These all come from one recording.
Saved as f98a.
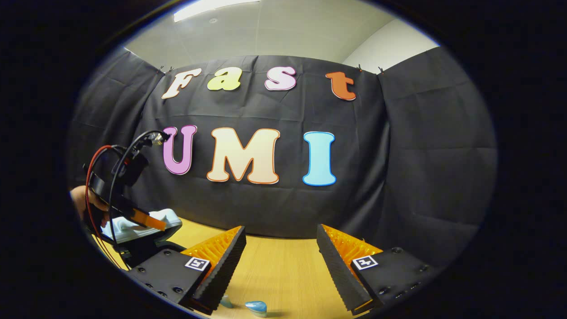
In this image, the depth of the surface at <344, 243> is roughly 9.5 cm.
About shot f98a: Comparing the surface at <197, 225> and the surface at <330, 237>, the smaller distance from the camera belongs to the surface at <330, 237>.
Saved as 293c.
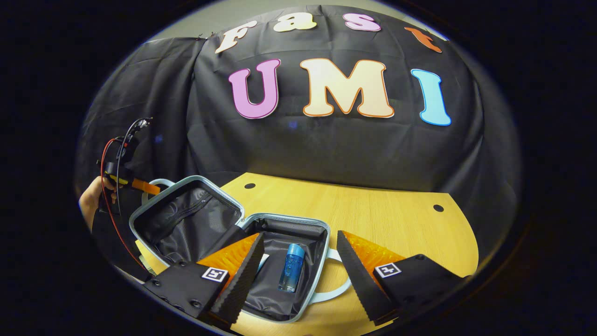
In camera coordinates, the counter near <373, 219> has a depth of 45.0 cm.
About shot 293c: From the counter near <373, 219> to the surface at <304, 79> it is 66.4 cm.
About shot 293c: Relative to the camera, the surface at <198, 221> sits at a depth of 34.3 cm.
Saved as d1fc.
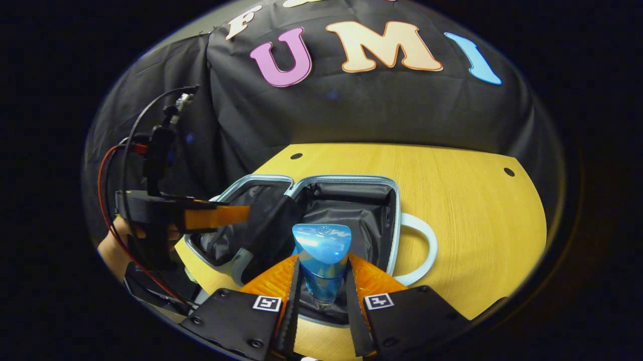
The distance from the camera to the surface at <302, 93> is 54.6 cm.
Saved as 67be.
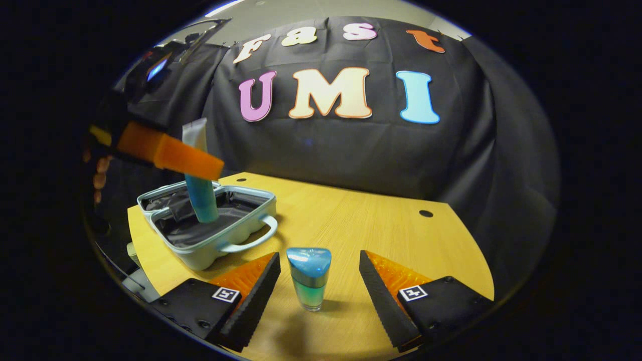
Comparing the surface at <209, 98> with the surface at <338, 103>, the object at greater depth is the surface at <209, 98>.
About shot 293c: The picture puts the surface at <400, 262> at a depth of 6.5 cm.
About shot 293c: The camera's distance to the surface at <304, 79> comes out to 50.1 cm.
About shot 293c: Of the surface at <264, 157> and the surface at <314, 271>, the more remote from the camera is the surface at <264, 157>.
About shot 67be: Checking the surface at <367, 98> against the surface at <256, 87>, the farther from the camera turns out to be the surface at <256, 87>.
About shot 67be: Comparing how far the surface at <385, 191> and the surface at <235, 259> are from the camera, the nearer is the surface at <235, 259>.
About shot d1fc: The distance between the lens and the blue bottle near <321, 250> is 9.5 cm.
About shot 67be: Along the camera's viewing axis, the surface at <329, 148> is 70.1 cm out.
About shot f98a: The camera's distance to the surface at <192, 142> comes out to 65.3 cm.
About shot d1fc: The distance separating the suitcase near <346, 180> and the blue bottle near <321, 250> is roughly 29.3 cm.
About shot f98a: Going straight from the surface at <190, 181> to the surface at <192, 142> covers 24.0 cm.
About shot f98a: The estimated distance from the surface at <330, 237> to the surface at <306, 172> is 61.0 cm.
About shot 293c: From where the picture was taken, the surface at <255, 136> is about 67.0 cm away.
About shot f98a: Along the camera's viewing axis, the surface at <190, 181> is 65.3 cm out.
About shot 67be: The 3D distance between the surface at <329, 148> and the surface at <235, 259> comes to 60.6 cm.
